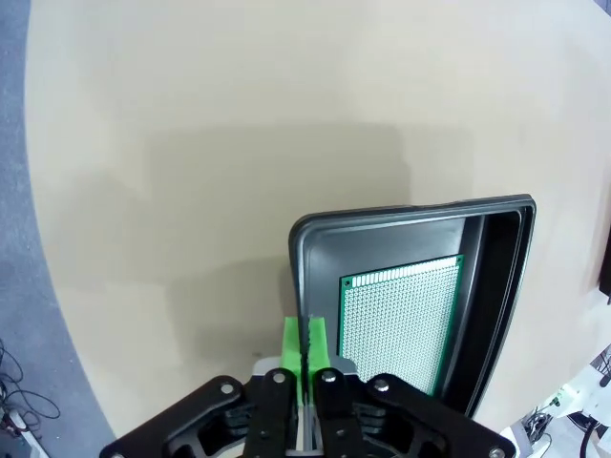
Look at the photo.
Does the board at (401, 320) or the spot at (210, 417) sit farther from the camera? the board at (401, 320)
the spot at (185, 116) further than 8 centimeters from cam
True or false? true
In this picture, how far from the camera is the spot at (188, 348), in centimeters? 19 centimeters
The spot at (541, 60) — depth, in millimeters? 213 millimeters
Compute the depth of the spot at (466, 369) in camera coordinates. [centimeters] 19 centimeters
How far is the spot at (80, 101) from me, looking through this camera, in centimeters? 13 centimeters
